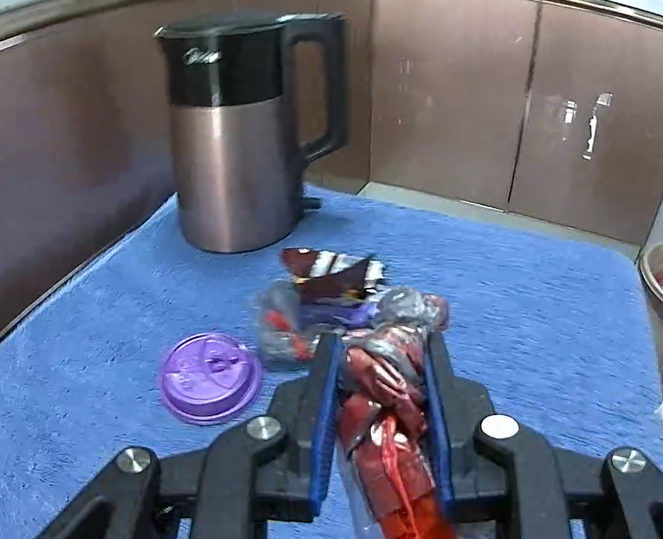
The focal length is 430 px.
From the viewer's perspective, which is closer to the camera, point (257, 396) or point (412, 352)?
point (412, 352)

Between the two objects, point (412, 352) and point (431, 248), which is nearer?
point (412, 352)

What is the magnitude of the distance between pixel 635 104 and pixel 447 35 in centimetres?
54.0

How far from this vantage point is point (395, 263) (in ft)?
1.456

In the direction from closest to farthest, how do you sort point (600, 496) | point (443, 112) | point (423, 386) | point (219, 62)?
point (600, 496) → point (423, 386) → point (219, 62) → point (443, 112)

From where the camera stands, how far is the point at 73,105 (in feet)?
1.370

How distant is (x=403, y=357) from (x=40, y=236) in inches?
19.40

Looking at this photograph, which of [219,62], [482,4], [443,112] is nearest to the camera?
[219,62]

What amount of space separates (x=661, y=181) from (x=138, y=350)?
4.106 ft

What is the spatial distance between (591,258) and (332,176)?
2.585 ft

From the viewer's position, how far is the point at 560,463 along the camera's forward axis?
69mm

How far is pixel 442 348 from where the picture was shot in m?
0.107

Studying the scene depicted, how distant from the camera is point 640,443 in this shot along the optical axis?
0.807 feet

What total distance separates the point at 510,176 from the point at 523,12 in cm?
47.3

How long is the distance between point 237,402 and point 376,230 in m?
0.267

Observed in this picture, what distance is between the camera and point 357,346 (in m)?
0.109

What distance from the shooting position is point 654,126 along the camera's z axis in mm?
845

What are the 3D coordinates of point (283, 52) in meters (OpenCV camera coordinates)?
(-0.051, -0.209, 0.380)

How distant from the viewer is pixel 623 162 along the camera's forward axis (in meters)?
0.947

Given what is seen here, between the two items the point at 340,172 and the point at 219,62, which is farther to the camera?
the point at 340,172

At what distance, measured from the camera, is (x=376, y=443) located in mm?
96

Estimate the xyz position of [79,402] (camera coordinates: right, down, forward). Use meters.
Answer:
(-0.211, 0.114, 0.304)

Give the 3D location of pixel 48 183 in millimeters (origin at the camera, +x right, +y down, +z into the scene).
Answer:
(-336, -91, 422)
